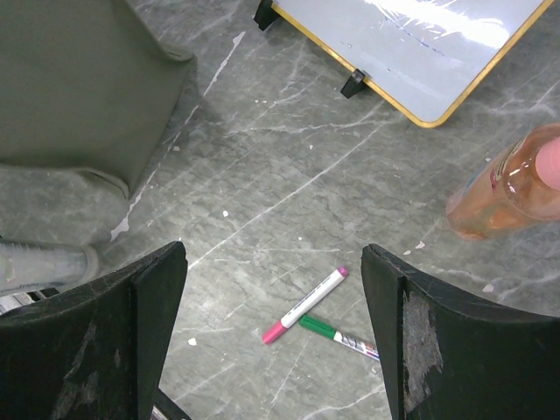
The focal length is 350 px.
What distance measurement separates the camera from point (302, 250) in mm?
396

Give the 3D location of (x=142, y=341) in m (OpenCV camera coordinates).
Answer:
(-0.041, 0.038, 0.098)

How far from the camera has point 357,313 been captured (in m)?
0.38

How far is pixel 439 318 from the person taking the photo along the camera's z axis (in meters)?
0.08

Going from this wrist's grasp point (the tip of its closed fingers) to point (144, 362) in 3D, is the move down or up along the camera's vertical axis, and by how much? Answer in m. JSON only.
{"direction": "down", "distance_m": 0.028}

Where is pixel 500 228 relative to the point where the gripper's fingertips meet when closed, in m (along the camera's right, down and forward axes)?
(0.159, -0.001, 0.099)

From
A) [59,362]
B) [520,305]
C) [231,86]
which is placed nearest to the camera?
[59,362]

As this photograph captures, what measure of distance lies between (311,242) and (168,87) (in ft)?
0.87

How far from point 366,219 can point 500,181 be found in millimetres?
177

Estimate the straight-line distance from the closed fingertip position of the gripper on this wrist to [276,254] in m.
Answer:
0.26

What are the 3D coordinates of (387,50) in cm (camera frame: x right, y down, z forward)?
(10.4, -16.3, 35.4)

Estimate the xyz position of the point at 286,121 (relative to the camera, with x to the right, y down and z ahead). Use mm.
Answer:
(0, -105, 419)

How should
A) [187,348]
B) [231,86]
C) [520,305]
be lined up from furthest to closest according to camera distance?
[231,86], [187,348], [520,305]

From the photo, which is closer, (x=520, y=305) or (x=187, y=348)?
(x=520, y=305)

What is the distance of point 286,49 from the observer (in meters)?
0.43

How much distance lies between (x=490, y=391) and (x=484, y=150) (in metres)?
0.36

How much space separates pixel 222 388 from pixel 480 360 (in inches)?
15.69

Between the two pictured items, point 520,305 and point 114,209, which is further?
point 114,209

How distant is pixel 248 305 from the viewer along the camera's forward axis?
40.3 cm

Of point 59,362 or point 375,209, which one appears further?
point 375,209

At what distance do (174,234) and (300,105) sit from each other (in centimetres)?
22.5

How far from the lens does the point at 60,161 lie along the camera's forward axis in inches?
13.75

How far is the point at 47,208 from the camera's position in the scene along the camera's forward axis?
1.603ft

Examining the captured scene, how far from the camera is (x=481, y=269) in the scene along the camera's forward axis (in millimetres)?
351

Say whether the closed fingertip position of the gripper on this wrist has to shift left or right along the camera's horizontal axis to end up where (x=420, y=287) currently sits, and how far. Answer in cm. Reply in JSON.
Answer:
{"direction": "right", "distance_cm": 4.0}

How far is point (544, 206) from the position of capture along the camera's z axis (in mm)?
202

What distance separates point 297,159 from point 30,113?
0.27m
